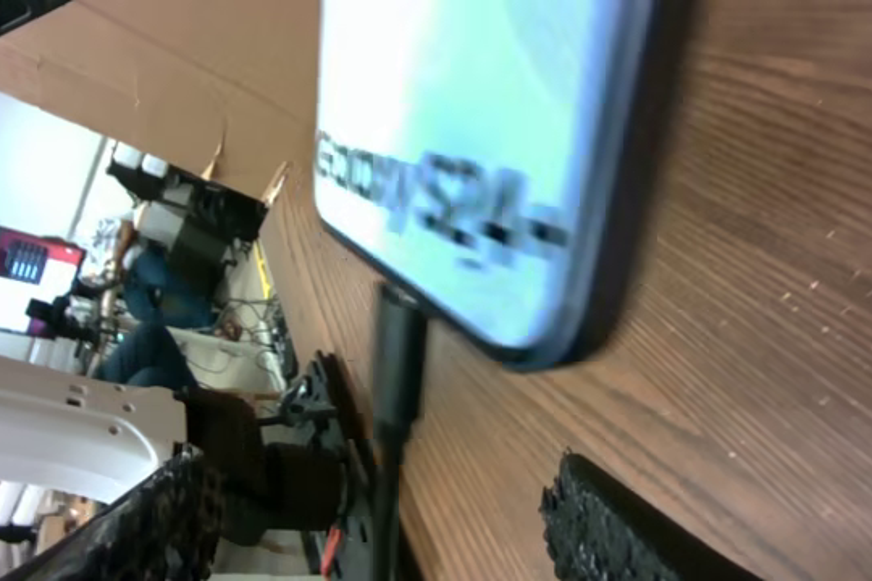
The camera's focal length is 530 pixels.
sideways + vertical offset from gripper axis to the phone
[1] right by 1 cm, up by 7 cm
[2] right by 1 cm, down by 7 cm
1

